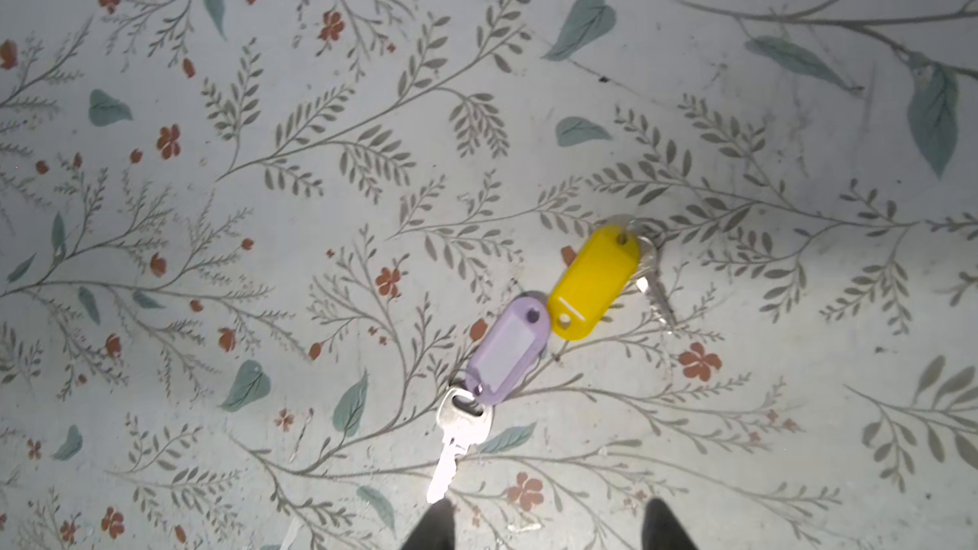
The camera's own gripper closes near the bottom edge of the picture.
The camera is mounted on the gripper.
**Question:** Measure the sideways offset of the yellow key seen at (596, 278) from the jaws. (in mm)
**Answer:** Right by 16 millimeters.

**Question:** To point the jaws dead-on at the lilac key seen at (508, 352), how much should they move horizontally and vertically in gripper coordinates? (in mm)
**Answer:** Left by 20 millimeters / down by 22 millimeters.

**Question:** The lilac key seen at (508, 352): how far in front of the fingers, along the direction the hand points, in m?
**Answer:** 0.09 meters.

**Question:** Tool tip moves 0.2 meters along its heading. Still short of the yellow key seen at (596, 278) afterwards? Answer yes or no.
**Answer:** No.

